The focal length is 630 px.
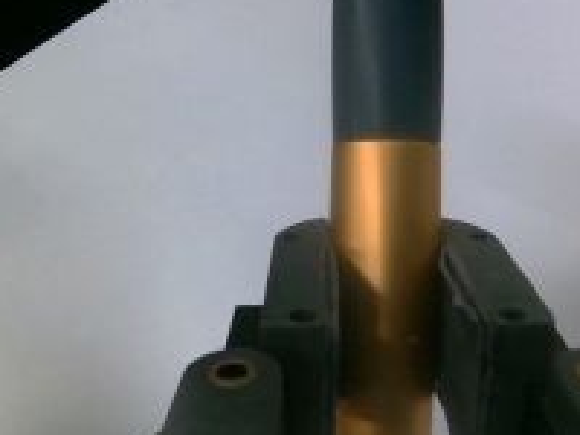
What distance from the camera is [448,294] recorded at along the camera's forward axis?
0.07 m

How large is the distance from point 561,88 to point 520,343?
0.786 feet

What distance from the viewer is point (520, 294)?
69 millimetres

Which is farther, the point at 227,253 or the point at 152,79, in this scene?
the point at 152,79

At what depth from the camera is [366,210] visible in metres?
0.08

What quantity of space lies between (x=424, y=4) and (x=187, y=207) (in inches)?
8.99

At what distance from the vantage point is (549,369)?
0.07 m

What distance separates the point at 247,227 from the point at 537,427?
0.21 m

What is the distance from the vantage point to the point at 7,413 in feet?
0.82

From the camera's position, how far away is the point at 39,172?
35.5 centimetres

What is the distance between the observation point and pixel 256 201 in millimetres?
286

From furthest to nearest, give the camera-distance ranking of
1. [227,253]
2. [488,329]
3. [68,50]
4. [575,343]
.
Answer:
[68,50]
[227,253]
[575,343]
[488,329]

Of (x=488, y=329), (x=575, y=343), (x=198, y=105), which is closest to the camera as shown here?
(x=488, y=329)

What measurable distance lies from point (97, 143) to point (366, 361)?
30.5cm

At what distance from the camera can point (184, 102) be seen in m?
0.36

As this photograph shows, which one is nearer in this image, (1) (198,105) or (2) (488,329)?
(2) (488,329)

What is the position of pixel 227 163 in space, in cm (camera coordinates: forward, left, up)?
(31.0, 3.0, 2.6)

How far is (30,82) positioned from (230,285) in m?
0.26

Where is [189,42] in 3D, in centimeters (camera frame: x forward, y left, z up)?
(40.1, 6.2, 11.0)

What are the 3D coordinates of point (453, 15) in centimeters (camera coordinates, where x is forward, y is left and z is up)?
(33.3, -8.8, 10.7)

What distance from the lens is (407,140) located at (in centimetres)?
7.7

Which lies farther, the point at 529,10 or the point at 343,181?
the point at 529,10

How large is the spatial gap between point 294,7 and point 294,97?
0.09 meters
